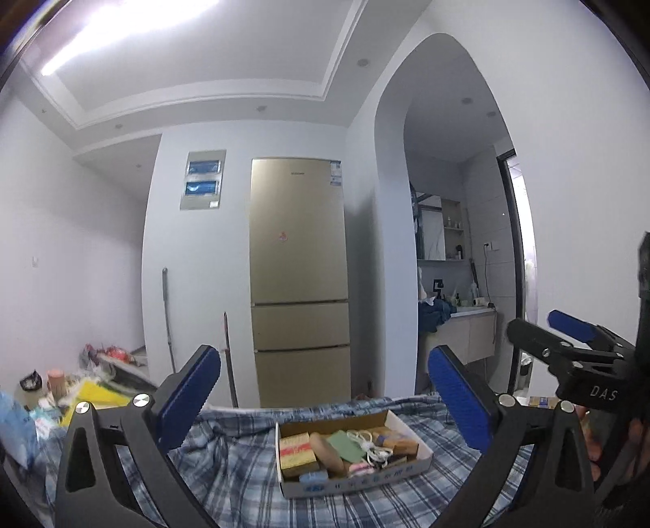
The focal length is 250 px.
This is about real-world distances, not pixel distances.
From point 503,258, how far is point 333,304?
5.262 feet

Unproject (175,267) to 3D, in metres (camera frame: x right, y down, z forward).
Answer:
(-1.100, -0.050, 1.607)

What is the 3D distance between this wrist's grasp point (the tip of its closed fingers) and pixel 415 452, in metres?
0.369

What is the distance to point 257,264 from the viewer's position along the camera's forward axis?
1.255m

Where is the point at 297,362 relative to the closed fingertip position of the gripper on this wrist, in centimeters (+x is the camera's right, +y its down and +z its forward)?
(-14.8, 43.6, 113.5)

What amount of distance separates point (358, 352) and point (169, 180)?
6.627 feet

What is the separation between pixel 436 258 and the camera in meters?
2.019

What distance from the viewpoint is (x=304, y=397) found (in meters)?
1.262

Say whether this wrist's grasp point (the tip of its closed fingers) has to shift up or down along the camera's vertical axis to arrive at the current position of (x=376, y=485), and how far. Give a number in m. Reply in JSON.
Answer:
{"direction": "down", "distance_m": 0.284}

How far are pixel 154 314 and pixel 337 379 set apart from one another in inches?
55.07

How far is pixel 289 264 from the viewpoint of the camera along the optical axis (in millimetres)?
1291

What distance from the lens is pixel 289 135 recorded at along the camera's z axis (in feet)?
6.114

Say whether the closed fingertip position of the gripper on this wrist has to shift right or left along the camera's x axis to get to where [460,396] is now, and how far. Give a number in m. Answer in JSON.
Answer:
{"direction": "right", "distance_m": 0.055}

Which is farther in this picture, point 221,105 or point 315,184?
point 221,105

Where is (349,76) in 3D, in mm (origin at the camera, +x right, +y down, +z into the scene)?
(171, -1381, 1336)

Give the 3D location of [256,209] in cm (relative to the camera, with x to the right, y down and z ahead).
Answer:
(-36.3, -34.6, 126.7)

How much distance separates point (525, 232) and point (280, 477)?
9.118 ft

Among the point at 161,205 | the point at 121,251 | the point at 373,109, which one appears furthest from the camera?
the point at 121,251

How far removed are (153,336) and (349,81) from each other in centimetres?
236.5

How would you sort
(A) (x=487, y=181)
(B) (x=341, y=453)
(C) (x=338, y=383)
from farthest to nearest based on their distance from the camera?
1. (A) (x=487, y=181)
2. (C) (x=338, y=383)
3. (B) (x=341, y=453)

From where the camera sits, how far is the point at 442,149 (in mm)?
2026

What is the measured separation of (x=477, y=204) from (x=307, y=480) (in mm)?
2537

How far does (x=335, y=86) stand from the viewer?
1.443 m

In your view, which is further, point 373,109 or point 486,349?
point 486,349

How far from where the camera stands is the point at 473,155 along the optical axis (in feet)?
6.574

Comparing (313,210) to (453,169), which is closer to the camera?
(313,210)

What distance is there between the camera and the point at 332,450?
0.339 meters
